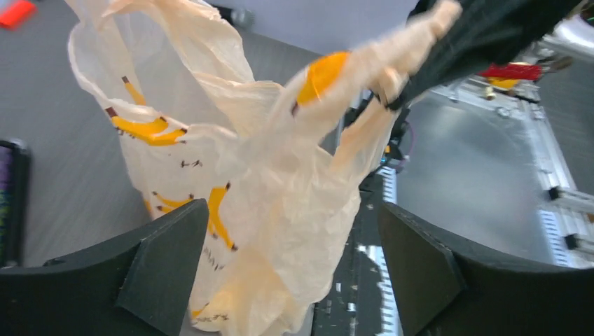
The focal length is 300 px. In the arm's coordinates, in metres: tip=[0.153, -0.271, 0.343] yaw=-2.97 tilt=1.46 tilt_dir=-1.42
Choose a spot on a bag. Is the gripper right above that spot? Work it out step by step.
Bag: at (223, 132)
Spot straight below the gripper: (247, 312)
Error right in the image ≈ -0.040 m
Error up in the image ≈ 0.063 m
Image right, in the arm's axes = (cos(yaw), sin(yaw)) = (cos(-2.97), sin(-2.97)) = (-0.985, -0.171)
Image up, in the arm's axes = (-sin(yaw), cos(yaw)) = (0.171, -0.985)
Move = error right × image right + error up × image up = -0.040 × (-0.985, -0.171) + 0.063 × (0.171, -0.985) = (0.050, -0.055) m
Target = tip + move = (0.153, -0.271) + (0.050, -0.055) = (0.203, -0.326) m
Distance to move = √(0.050² + (-0.055)²) = 0.074 m
Lined up (within 0.02 m)? 0.074 ≥ 0.02, so no
